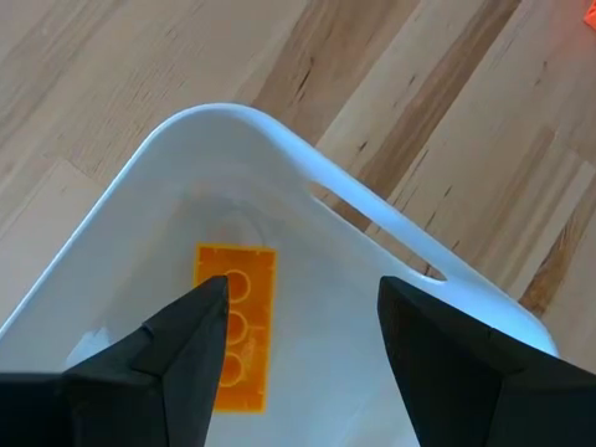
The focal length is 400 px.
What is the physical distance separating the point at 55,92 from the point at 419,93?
173 mm

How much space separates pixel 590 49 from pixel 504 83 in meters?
0.06

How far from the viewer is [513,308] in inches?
4.80

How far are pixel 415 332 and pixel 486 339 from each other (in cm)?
1.6

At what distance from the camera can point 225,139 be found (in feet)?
0.61

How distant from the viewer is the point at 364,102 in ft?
0.66

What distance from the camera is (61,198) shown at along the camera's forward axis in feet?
0.56

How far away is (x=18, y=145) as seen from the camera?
16.6cm

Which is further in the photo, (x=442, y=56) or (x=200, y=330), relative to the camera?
(x=442, y=56)

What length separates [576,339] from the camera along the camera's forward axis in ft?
0.73

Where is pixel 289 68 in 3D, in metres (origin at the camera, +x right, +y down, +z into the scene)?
(-0.004, -0.074, 0.194)

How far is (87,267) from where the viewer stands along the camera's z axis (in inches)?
6.72

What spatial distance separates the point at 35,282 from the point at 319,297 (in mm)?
126

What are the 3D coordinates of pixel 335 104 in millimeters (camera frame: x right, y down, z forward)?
(18, -58, 198)

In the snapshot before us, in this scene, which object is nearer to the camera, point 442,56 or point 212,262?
point 212,262

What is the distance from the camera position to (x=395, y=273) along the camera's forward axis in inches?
7.82

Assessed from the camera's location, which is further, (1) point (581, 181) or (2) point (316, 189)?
(1) point (581, 181)
